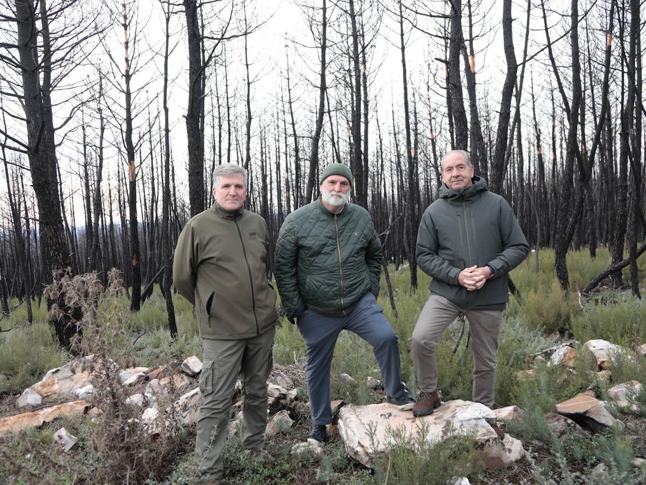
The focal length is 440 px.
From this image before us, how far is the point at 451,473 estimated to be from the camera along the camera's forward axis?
7.46 ft

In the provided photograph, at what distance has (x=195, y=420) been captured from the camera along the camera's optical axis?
381 cm

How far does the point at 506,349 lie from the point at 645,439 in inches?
67.9

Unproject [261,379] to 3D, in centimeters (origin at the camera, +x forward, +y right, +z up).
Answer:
(303, -43, -94)

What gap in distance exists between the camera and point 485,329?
3126 millimetres

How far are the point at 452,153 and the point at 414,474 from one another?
2.16 meters

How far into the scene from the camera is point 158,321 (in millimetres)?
9142

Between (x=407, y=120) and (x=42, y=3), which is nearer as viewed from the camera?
(x=42, y=3)

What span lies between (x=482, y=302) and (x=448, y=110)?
8100 mm

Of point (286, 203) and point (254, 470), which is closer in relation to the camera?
point (254, 470)

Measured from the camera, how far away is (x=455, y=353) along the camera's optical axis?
175 inches

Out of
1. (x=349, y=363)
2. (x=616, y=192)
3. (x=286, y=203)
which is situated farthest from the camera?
(x=286, y=203)

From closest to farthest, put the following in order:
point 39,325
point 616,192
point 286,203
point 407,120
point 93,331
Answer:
point 93,331 → point 39,325 → point 407,120 → point 616,192 → point 286,203

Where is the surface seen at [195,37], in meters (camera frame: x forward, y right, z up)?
(5.40, -1.56, 2.52)

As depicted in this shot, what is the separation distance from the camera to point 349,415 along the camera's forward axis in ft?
10.5

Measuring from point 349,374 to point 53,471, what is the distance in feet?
8.68

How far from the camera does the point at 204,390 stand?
276 centimetres

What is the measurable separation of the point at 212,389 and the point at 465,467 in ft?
5.05

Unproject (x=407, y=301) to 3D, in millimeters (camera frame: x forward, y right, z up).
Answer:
(7785, 1504, -1044)

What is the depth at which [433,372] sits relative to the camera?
3013mm

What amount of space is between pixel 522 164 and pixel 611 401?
598 inches

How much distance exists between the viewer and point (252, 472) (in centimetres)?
287

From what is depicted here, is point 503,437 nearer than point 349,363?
Yes
